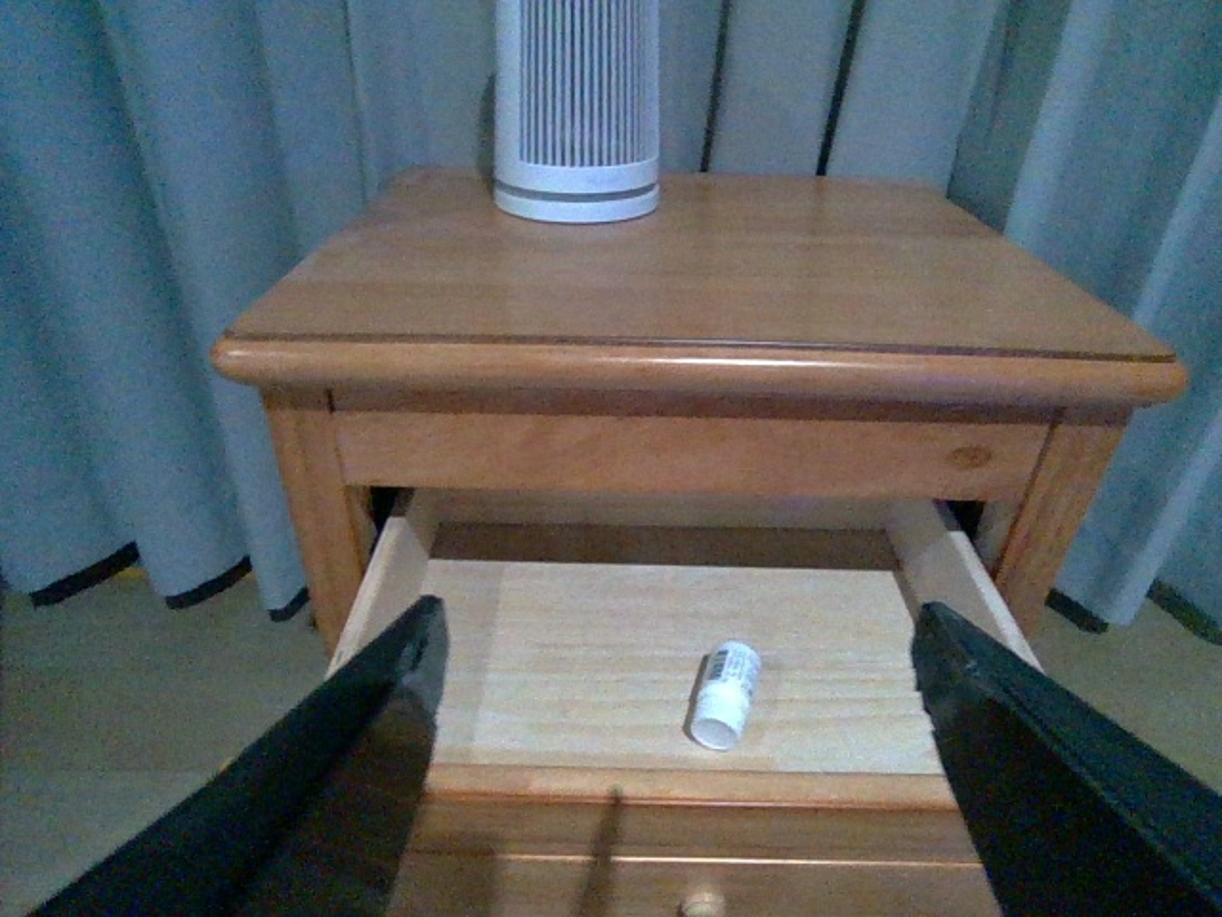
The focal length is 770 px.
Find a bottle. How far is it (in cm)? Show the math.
Location: (724, 692)
Endpoints: (710, 747), (742, 642)
Size in the image = √((742 - 710)² + (747 - 642)²) = 110 px
True size ≈ 6.1 cm
Depth = focal length × true size / size in the image = 770 × 6.1 / 110 = 42.7 cm
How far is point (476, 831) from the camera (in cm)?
29.7
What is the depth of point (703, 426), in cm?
40.3
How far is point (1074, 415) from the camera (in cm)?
39.8
